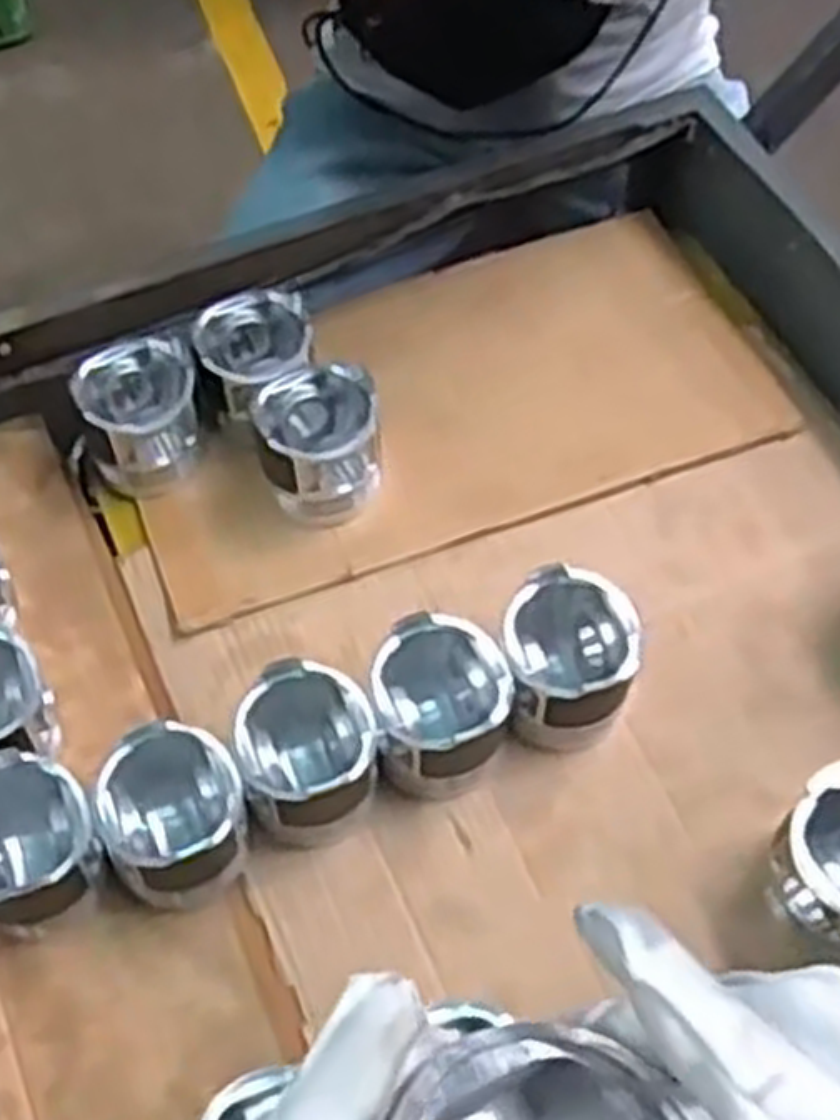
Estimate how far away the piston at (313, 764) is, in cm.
78.0
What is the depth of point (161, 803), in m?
0.723
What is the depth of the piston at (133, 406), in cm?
93.0
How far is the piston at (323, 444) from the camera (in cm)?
89.9
